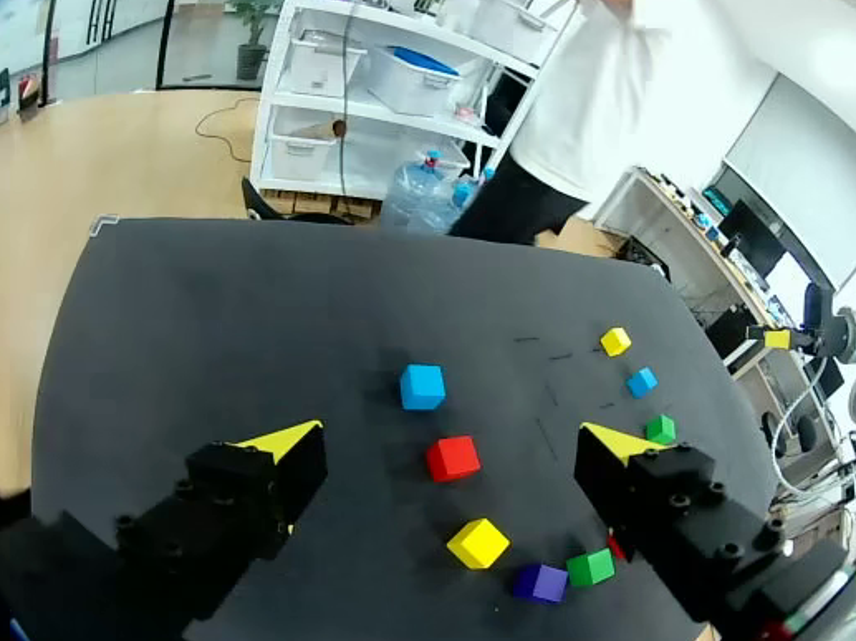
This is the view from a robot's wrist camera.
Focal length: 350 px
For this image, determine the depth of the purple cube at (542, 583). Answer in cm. Around 19.7 cm.
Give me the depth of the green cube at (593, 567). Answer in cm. Roughly 21.8 cm.
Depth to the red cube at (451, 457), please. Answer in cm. Close to 25.1 cm.
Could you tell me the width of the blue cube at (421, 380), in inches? 1.4 in or so.
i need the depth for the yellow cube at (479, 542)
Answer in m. I'd say 0.211 m.
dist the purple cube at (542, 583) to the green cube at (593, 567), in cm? Around 5.9 cm, point to point.
